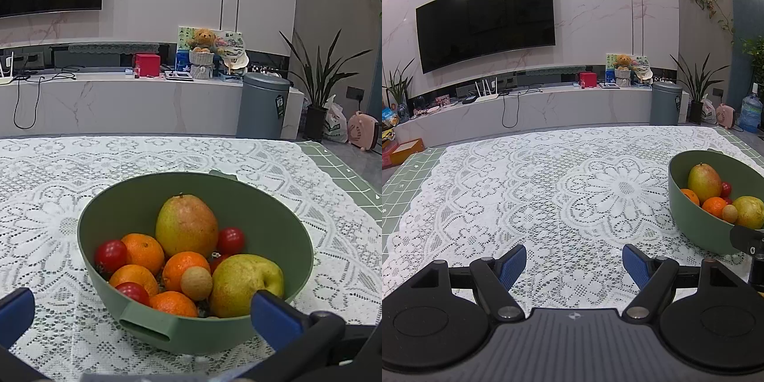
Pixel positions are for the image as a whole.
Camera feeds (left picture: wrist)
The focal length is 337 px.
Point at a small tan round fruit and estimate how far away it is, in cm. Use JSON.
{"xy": [196, 283], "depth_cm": 26.5}
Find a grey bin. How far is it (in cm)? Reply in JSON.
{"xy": [263, 107], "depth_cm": 158.2}
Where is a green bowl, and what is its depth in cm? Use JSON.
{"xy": [279, 224], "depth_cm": 30.8}
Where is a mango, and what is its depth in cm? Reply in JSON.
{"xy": [186, 226], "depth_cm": 31.8}
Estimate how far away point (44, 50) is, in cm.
181.6
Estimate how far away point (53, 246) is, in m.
0.375
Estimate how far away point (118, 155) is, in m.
0.591
